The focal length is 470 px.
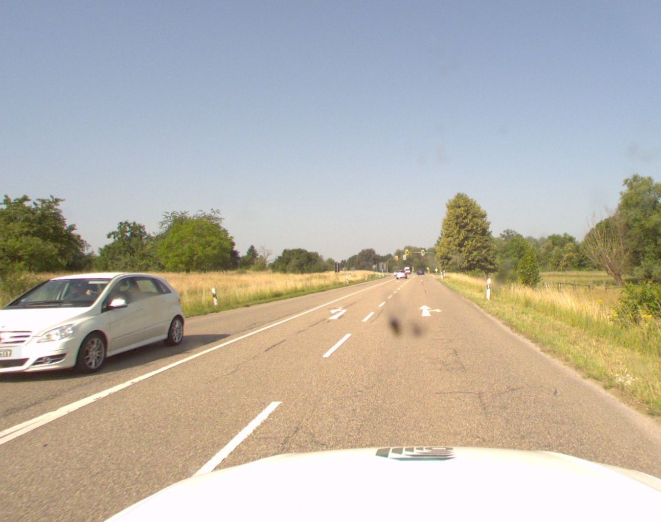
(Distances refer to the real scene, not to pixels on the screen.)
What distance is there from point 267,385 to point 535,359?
13.8 ft

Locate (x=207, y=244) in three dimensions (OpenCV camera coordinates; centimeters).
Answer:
(-1428, -193, 6099)

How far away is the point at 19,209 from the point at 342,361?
168 feet

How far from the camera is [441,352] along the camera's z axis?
839 cm

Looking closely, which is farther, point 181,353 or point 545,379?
point 181,353

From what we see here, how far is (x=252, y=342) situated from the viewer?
427 inches

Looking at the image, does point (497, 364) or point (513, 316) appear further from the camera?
point (513, 316)

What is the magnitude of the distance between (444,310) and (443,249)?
61328 millimetres

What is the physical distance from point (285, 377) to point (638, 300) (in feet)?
29.0

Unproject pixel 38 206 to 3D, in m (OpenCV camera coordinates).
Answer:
(-28.18, -5.25, 52.62)

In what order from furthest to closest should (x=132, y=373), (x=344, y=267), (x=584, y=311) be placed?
(x=344, y=267)
(x=584, y=311)
(x=132, y=373)

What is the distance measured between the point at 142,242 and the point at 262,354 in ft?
258

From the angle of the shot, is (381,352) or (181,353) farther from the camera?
(181,353)

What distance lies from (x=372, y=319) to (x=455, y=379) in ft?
27.9

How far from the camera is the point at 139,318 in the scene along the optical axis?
9463 mm

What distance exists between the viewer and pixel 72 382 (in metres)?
7.46

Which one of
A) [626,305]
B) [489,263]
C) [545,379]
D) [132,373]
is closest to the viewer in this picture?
[545,379]

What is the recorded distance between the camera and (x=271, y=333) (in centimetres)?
1221

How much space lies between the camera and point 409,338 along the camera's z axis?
10.2m

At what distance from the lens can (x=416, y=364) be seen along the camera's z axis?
7.35 meters

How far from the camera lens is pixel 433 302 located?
2129 cm

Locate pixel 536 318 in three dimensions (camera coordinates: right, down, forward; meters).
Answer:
(5.88, 1.63, 12.68)

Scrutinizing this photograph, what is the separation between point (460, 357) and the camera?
25.5 feet
